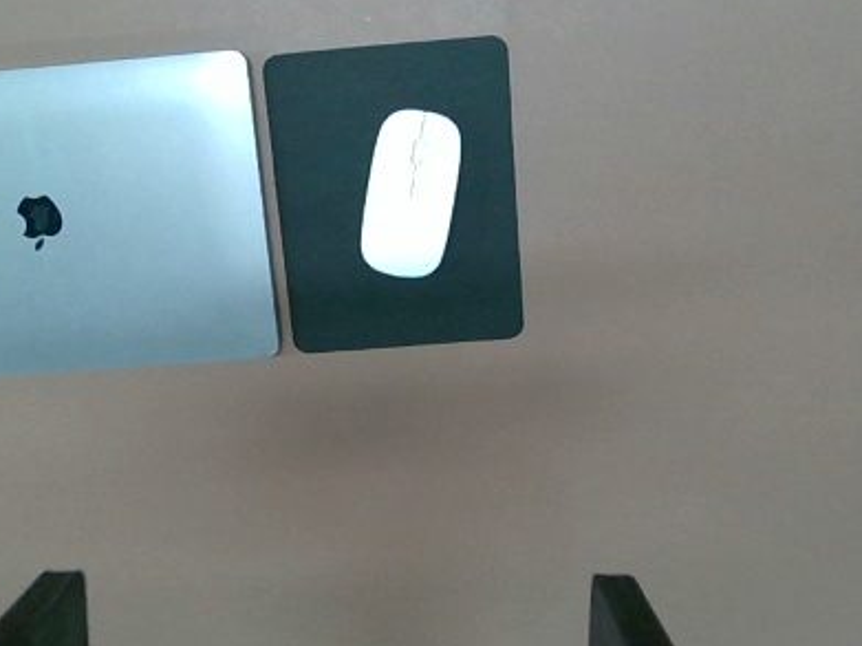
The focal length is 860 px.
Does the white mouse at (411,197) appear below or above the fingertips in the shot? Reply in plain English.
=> The white mouse at (411,197) appears above the fingertips in the shot.
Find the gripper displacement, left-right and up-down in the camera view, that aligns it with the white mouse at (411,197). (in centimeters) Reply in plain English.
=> 2.1 cm to the right and 7.6 cm up should do it.
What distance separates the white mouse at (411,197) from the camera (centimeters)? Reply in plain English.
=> I'd say 58.4 cm.
